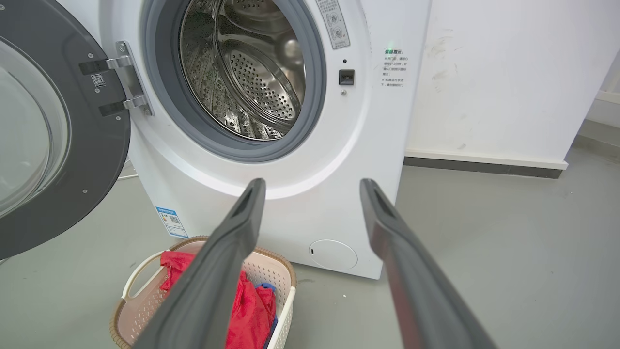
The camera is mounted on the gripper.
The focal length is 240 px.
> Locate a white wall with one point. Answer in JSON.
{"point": [508, 73]}
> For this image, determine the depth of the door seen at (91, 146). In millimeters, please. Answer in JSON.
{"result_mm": 427}
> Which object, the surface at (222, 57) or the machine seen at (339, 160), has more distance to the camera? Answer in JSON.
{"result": "surface at (222, 57)"}
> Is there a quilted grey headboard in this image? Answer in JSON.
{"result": false}
